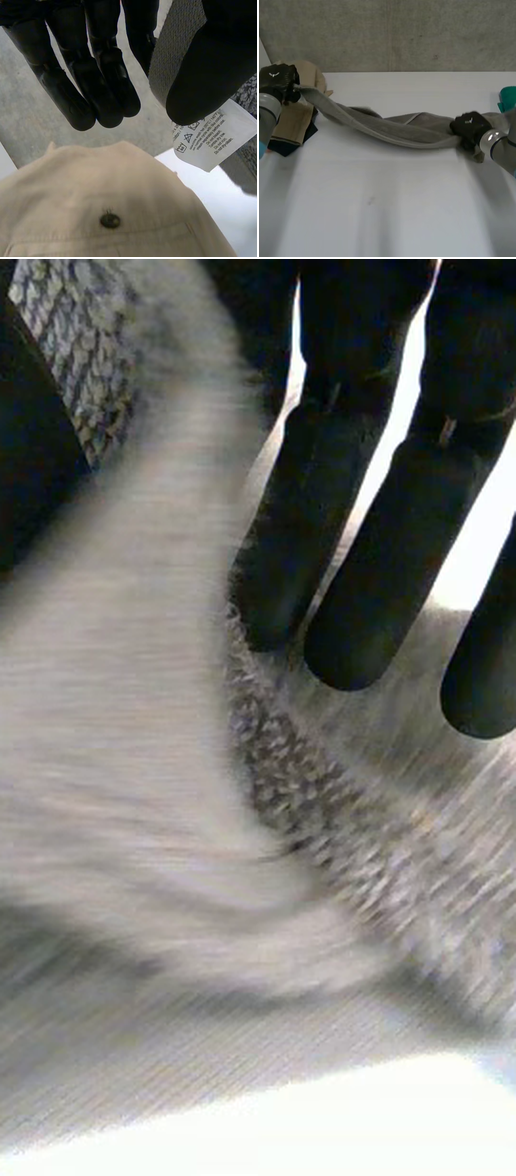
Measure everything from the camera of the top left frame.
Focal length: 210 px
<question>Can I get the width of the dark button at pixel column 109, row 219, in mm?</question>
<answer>I'd put it at 15 mm.</answer>
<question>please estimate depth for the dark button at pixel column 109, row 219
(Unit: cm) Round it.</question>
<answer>Approximately 17 cm.</answer>
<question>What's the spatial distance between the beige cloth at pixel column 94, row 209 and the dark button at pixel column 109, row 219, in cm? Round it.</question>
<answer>Best guess: 2 cm.</answer>
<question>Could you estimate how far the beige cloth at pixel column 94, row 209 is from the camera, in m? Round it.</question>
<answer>0.18 m or so.</answer>
